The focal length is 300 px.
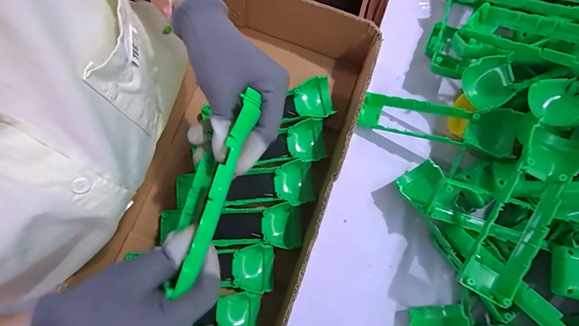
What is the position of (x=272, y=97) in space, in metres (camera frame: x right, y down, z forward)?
(-0.013, -0.050, 0.230)

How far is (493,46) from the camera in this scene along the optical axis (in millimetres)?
318

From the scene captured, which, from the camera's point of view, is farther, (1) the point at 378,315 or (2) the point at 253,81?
(1) the point at 378,315

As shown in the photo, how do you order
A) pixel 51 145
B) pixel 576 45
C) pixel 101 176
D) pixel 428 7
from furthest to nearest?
pixel 428 7 > pixel 576 45 > pixel 101 176 > pixel 51 145

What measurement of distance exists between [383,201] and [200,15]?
0.865 ft

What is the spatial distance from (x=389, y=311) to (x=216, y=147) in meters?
0.247

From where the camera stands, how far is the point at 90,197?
21.4cm

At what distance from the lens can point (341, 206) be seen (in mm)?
347

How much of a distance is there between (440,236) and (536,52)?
19.8cm

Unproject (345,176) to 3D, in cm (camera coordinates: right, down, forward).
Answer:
(6.6, 1.5, 35.5)

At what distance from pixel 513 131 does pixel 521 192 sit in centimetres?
7.0

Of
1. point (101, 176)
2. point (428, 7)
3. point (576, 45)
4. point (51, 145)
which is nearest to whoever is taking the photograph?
point (51, 145)

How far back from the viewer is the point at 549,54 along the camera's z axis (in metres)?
0.281

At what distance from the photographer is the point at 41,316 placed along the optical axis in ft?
0.658

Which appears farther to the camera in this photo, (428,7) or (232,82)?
(428,7)

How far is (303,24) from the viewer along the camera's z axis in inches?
14.89

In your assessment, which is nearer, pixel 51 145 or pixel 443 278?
pixel 51 145

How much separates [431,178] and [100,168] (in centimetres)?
31.2

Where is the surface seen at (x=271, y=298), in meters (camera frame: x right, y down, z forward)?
(-0.021, 0.154, 0.344)

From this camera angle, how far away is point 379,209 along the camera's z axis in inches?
13.62

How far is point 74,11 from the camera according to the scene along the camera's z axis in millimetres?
184

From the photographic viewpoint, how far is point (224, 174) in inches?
8.80

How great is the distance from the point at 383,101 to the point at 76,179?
313 millimetres
